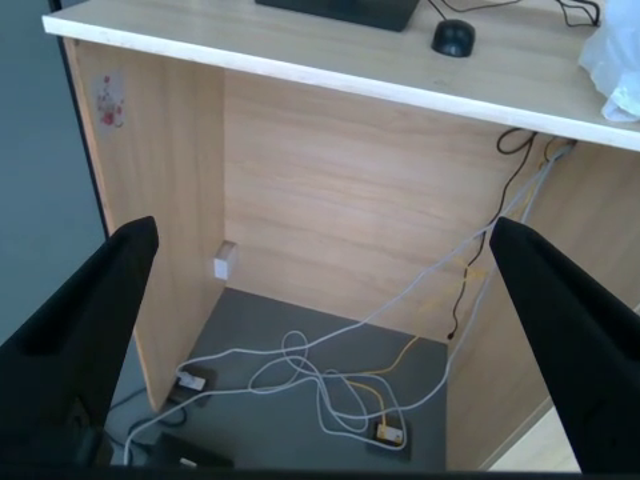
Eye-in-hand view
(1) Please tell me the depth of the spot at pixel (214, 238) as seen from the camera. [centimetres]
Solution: The spot at pixel (214, 238) has a depth from the camera of 113 cm.
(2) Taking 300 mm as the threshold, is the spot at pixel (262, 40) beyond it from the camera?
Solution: yes
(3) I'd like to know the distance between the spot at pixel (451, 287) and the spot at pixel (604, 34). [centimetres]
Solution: From the spot at pixel (451, 287) to the spot at pixel (604, 34) it is 77 cm.
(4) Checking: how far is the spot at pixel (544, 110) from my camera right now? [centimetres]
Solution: Along the camera's viewing axis, the spot at pixel (544, 110) is 43 cm out.
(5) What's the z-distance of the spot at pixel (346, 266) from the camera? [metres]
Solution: From the lens, the spot at pixel (346, 266) is about 1.20 m away.
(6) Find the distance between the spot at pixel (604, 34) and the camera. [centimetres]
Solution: From the lens, the spot at pixel (604, 34) is about 48 cm away.
